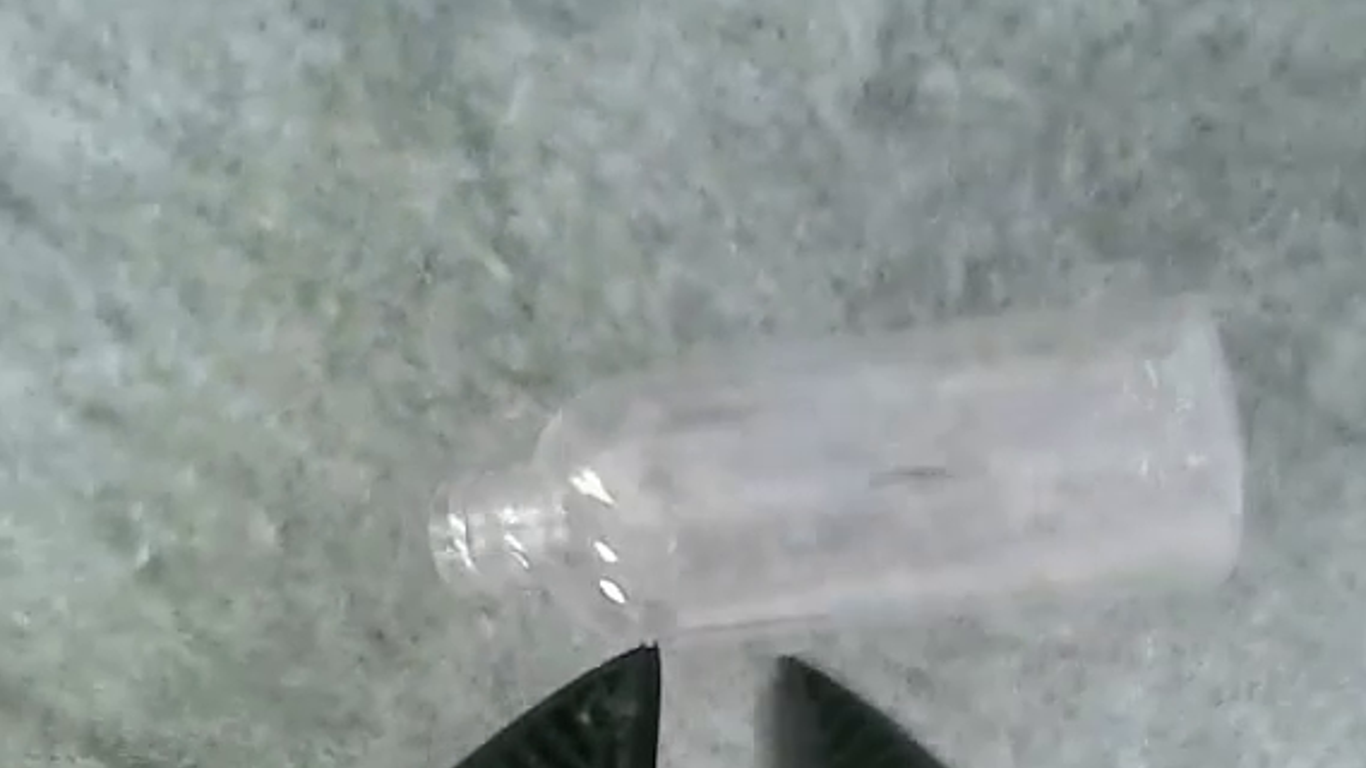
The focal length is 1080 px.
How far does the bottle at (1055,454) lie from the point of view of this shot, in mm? 180 mm.
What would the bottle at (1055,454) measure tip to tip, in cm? 13.7 cm.
